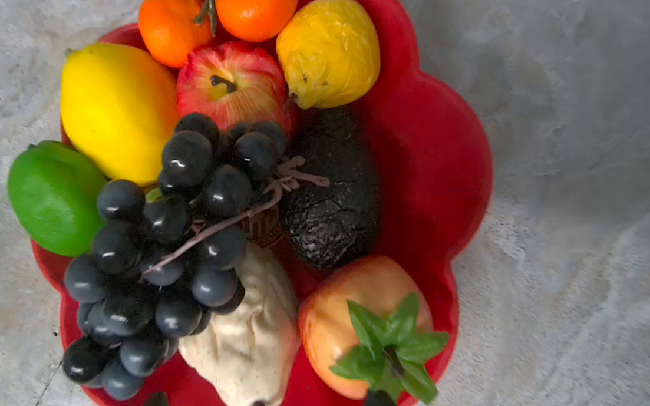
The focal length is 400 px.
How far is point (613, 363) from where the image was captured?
0.742 feet

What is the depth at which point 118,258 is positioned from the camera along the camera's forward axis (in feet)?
0.439

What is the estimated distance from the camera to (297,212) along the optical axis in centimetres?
19.8

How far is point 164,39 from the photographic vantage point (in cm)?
20.7

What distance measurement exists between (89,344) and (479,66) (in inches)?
9.69

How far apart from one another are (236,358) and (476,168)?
0.439 ft

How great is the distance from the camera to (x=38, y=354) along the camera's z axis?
0.265 metres

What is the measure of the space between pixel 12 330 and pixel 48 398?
56 millimetres

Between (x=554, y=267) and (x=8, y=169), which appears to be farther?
(x=8, y=169)

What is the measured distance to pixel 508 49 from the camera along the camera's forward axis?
247mm

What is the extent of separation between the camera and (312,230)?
0.196 meters

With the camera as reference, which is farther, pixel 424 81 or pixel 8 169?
pixel 8 169

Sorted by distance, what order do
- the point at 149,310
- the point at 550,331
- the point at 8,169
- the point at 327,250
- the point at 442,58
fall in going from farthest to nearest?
1. the point at 8,169
2. the point at 442,58
3. the point at 550,331
4. the point at 327,250
5. the point at 149,310

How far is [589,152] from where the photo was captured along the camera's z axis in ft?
0.779

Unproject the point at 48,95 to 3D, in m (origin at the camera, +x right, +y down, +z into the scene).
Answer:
(-0.222, -0.081, 0.287)

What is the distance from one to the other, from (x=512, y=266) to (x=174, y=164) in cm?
18.9

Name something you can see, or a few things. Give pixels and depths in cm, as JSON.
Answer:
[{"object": "lemon", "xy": [114, 109], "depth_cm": 19.3}, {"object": "apple", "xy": [227, 83], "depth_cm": 19.5}, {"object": "yellow pear", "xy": [328, 49], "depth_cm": 19.0}, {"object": "cream lumpy fruit", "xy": [251, 328], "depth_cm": 18.0}, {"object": "red flower-shaped fruit bowl", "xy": [436, 157], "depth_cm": 20.7}, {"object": "avocado", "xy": [332, 192], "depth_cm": 19.5}]

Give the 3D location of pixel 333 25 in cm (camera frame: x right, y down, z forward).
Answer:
(0.3, -8.0, 19.0)
